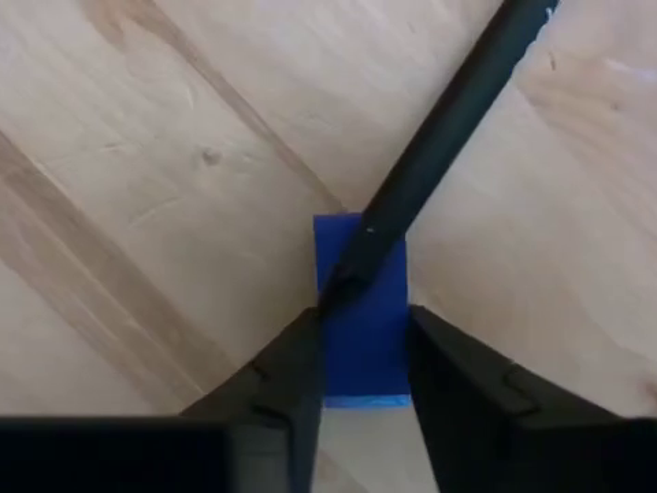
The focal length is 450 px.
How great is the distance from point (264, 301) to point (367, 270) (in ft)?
0.078

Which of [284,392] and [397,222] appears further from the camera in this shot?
[397,222]

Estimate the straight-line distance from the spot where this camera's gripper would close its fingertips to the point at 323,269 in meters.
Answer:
0.027

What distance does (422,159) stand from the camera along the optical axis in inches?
3.48

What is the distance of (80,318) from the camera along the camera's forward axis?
0.311 ft

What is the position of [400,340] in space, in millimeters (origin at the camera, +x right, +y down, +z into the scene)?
(14, 19, 89)

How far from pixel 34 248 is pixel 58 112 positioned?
0.029m

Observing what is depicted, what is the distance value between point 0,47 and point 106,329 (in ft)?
0.196

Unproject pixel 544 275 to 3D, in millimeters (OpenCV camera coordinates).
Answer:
(46, 6, 95)

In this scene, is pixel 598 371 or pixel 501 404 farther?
pixel 598 371

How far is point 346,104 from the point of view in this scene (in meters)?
0.088

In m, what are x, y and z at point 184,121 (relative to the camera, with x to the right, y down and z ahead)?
(-0.029, -0.025, 0.088)

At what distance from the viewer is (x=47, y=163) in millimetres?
88

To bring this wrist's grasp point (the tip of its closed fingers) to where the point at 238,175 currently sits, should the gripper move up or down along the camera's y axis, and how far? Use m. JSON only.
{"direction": "up", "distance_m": 0.034}

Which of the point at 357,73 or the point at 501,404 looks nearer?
the point at 501,404

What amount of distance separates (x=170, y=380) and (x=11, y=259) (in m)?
0.042

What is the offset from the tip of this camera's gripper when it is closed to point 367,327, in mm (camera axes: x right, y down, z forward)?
(0, -3, -20)

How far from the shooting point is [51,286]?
0.093 m

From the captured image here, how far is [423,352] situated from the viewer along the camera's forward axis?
0.289 feet

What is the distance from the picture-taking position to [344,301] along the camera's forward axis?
0.088 m

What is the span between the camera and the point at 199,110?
0.286 feet

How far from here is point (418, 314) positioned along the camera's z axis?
3.79 inches

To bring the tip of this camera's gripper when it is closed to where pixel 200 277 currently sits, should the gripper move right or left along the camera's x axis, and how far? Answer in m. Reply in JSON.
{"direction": "left", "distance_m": 0.035}

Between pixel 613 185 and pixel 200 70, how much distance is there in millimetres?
87

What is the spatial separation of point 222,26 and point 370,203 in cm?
4.5
